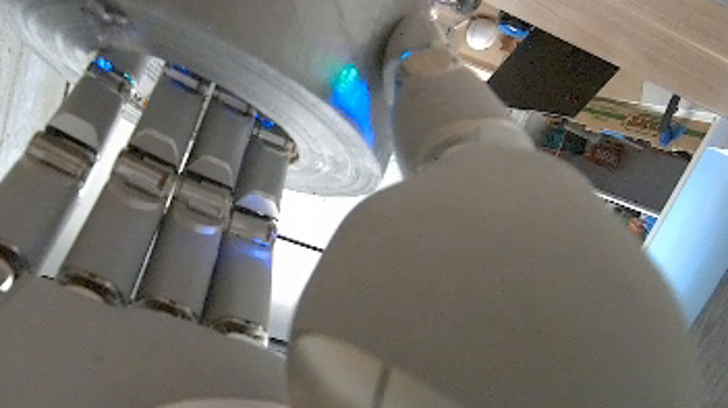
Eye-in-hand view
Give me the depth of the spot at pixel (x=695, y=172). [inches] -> 72.5 in
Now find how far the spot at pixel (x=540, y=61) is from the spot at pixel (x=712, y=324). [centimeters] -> 119.3 cm
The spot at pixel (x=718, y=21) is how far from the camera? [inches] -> 21.1 in
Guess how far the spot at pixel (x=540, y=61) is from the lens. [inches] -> 39.8 in
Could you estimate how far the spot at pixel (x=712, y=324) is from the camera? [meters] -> 1.755 m
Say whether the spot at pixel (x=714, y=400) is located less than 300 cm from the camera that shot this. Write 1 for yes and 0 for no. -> 1
